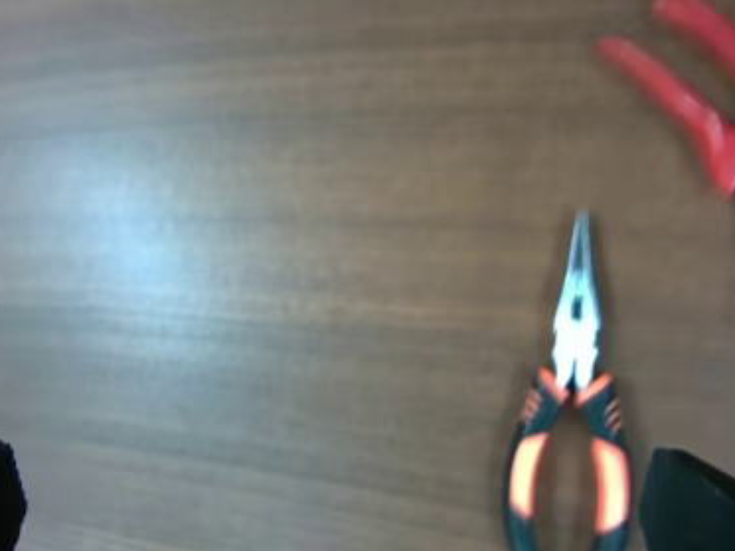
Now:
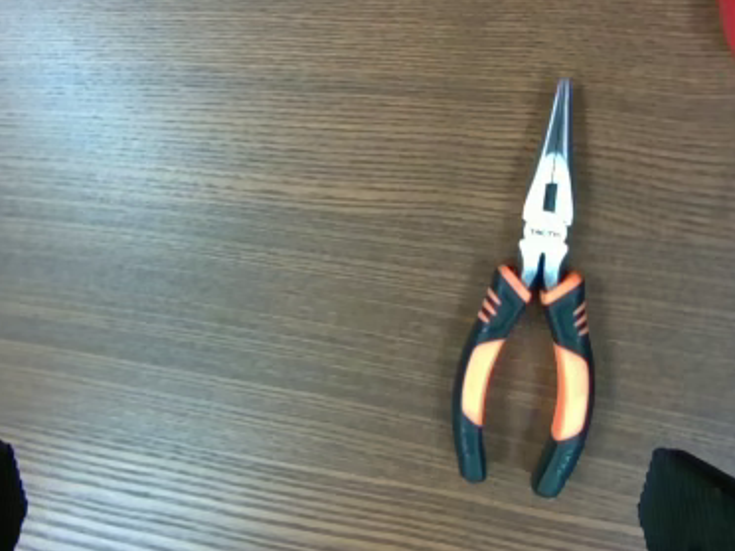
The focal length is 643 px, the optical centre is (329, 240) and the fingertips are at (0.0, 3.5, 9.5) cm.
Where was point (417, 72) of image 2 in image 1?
[459, 210]
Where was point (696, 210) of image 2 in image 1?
[707, 319]
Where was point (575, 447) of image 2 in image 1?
[620, 538]
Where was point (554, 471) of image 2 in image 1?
out of view
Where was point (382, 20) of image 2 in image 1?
[428, 171]
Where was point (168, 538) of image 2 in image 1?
out of view
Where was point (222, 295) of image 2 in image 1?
[292, 401]
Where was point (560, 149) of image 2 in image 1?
[582, 266]
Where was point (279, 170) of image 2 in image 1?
[344, 292]
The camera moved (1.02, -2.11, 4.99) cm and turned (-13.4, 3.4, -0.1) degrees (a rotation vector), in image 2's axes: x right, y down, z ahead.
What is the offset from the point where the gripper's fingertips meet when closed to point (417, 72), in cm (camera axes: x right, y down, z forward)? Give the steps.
In image 1: (459, 210)
Lens distortion: small
With the camera's turn undone = (459, 210) rotated by (13.4, -3.4, 0.1) degrees = (424, 56)
Shift in y = 56 − 72 = -16 px
Pixels from centre = 56 − 240 = -184 px
Depth = (focal length × move down − pixels from centre × move ahead) ÷ shift = (643 × (-2.11) − (-184) × 4.99) ÷ (-16) = (-1356.73 − (-918.16)) ÷ (-16) = -438.57 ÷ (-16) = 27.4 cm
Right of the camera = (x − centre x) × depth ÷ focal length = (417 − 329) × 27.4 ÷ 643 = 3.7 cm
Down from the camera = (y − centre y) × depth ÷ focal length = (72 − 240) × 27.4 ÷ 643 = -7.2 cm
From the fingertips = (right, down, depth) − fingertips = (3.7, -7.2, 27.4) − (0.0, 3.5, 9.5) = (3.7, -10.7, 17.9) cm
Between the fingers? no
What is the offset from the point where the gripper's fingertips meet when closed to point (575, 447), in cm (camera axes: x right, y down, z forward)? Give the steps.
In image 1: (620, 538)
Lens distortion: small
With the camera's turn undone = (620, 538) rotated by (13.4, -3.4, 0.1) degrees = (555, 366)
Shift in y = 366 − 447 = -81 px
Pixels from centre = 366 − 240 = 126 px
Depth = (focal length × move down − pixels from centre × move ahead) ÷ shift = (643 × (-2.11) − 126 × 4.99) ÷ (-81) = (-1356.73 − 628.74) ÷ (-81) = -1985.47 ÷ (-81) = 24.5 cm
Right of the camera = (x − centre x) × depth ÷ focal length = (575 − 329) × 24.5 ÷ 643 = 9.4 cm
Down from the camera = (y − centre y) × depth ÷ focal length = (447 − 240) × 24.5 ÷ 643 = 7.9 cm
From the fingertips = (right, down, depth) − fingertips = (9.4, 7.9, 24.5) − (0.0, 3.5, 9.5) = (9.4, 4.4, 15.0) cm
Between the fingers? no
